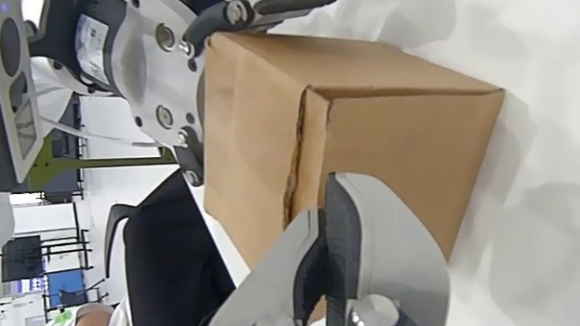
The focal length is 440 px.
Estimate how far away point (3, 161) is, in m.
0.141
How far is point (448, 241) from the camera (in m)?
0.185
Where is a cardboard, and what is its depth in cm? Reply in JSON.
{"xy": [294, 110], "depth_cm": 13.2}
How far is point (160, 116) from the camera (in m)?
0.215
